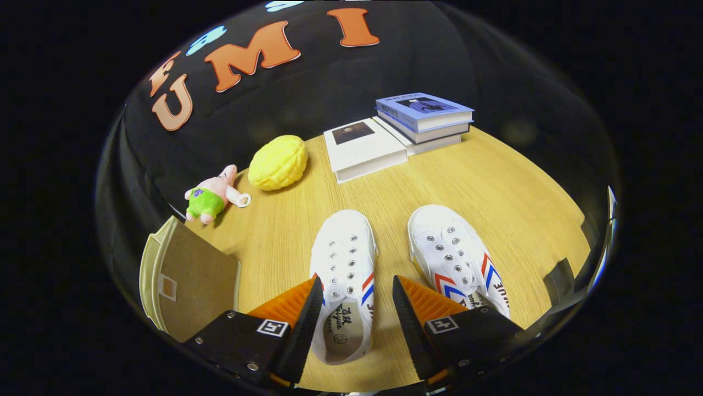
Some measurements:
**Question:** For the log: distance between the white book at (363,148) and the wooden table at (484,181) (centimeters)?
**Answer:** 26.7

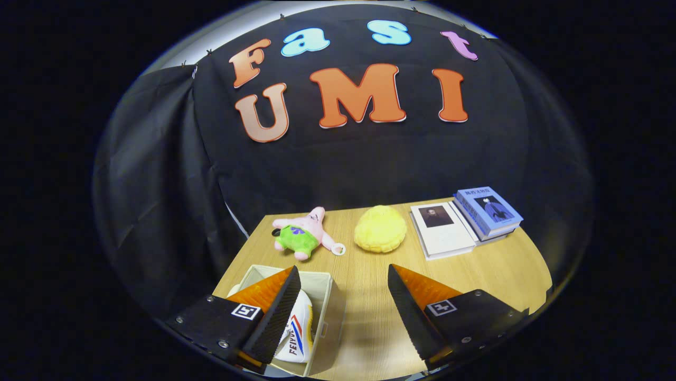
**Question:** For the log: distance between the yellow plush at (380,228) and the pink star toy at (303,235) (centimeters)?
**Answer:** 22.3

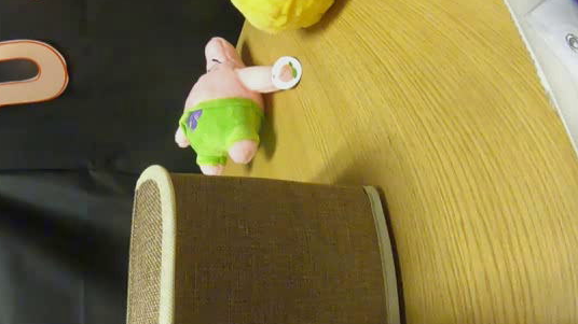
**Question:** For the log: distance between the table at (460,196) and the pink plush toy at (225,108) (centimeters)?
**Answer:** 32.3

